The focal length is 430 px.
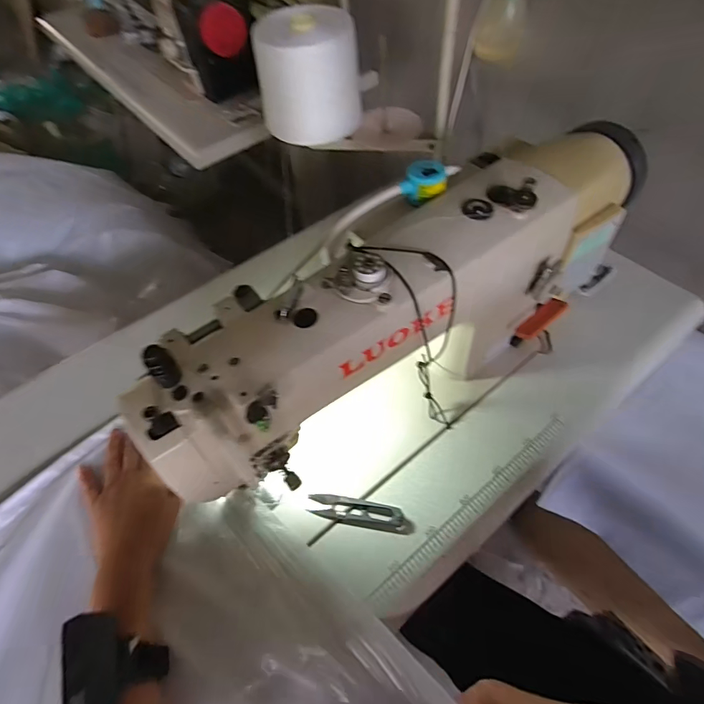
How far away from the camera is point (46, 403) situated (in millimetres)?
605

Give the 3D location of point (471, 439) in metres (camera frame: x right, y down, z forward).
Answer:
(0.141, 0.103, 0.518)

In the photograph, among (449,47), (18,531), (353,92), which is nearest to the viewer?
(18,531)

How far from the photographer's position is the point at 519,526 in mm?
1151

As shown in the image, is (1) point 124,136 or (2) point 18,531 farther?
(1) point 124,136

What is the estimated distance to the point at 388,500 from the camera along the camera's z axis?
0.483m

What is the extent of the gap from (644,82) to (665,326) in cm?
40.7

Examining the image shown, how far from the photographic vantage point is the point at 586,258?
512mm

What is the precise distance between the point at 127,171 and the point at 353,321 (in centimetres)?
244.6

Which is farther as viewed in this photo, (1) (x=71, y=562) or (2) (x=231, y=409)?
(1) (x=71, y=562)

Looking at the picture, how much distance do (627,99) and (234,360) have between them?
2.559ft

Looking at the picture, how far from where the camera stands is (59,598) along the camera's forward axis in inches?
17.26

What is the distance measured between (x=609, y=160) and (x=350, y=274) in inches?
14.16

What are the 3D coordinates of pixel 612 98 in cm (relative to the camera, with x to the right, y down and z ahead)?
(44.1, -42.9, 71.8)

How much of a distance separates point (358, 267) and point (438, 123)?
20.31 inches

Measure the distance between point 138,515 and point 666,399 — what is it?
85.5 centimetres

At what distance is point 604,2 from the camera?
2.306 ft

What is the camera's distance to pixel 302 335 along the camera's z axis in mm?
337

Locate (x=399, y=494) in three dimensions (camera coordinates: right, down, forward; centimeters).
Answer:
(5.3, 15.6, 48.5)

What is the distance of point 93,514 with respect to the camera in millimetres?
468

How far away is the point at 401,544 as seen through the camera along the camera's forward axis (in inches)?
18.03

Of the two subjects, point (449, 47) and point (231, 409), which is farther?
point (449, 47)

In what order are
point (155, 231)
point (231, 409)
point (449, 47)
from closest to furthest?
1. point (231, 409)
2. point (449, 47)
3. point (155, 231)
